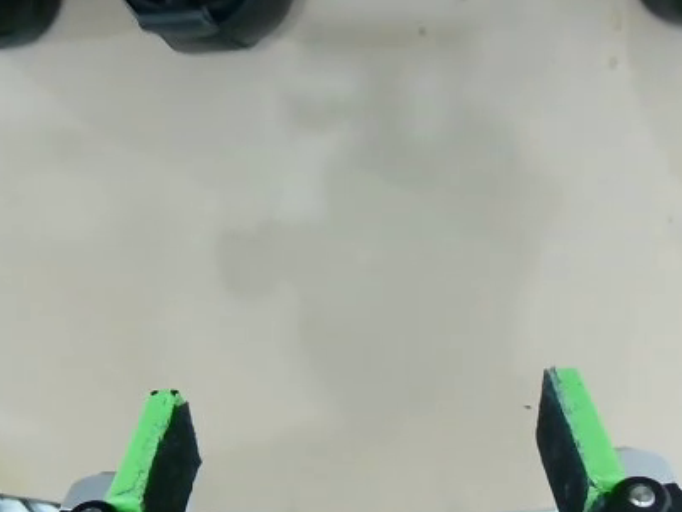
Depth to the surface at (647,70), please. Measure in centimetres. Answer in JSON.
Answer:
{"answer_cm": 27.4}
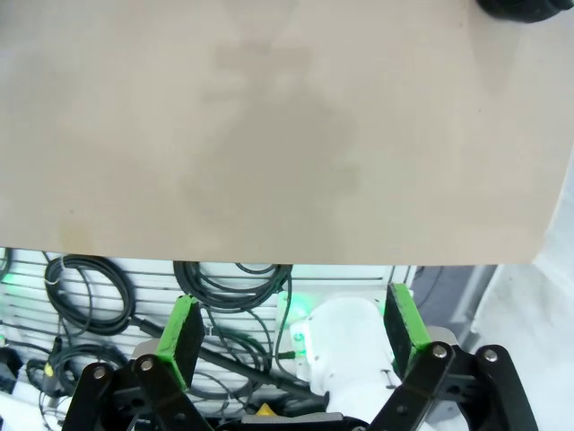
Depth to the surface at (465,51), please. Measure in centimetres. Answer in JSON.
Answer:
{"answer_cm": 24.6}
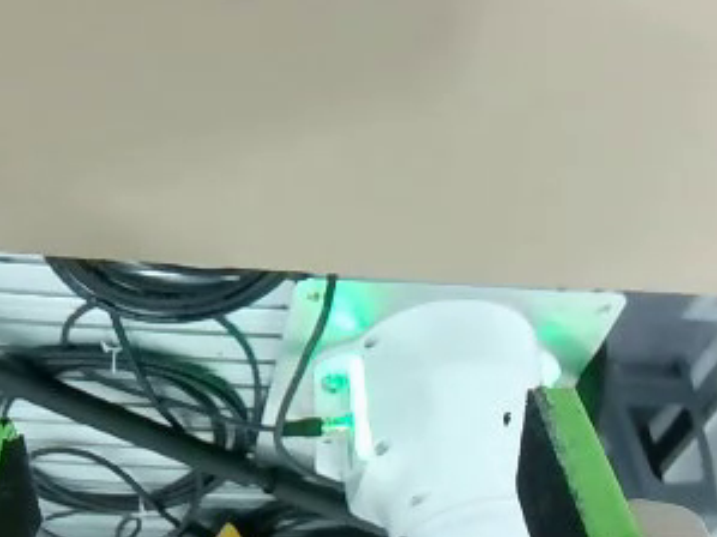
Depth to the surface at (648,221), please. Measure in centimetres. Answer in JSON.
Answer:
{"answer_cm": 35.8}
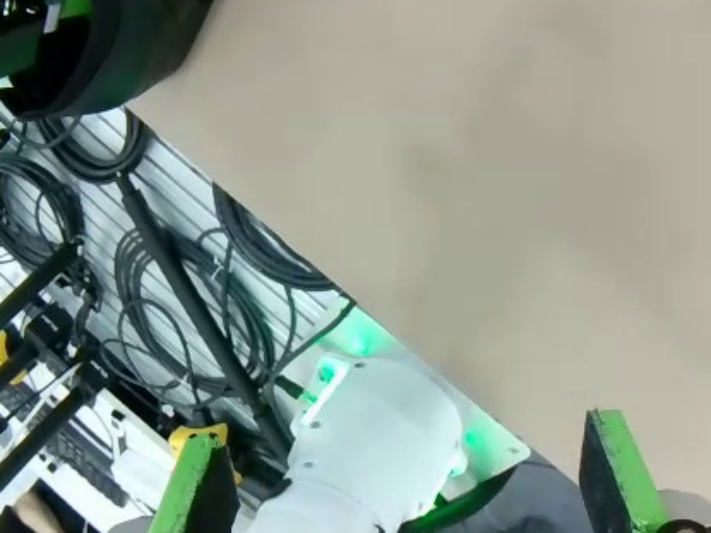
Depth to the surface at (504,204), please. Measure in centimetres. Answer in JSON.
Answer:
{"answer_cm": 29.2}
